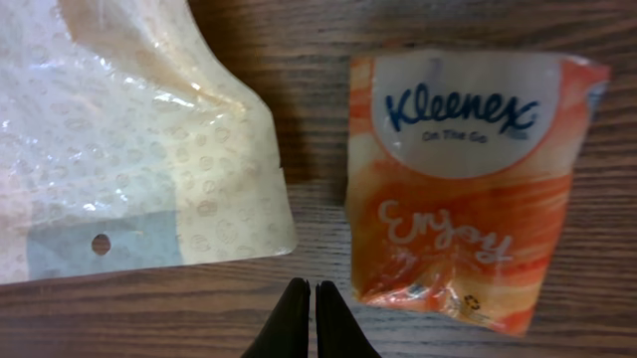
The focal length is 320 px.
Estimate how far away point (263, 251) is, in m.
0.102
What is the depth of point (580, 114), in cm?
6.3
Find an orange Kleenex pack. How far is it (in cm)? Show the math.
Pixel: (470, 118)
Edge pixels: (348, 153), (567, 200)
Size in the image = sqrt((567 - 348)^2 + (200 - 153)^2) = 224 px
Physical size ≈ 4.9 cm
Distance = focal length * physical size / size in the image = 320 * 4.9 / 224 = 7.0 cm
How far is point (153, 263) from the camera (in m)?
0.115
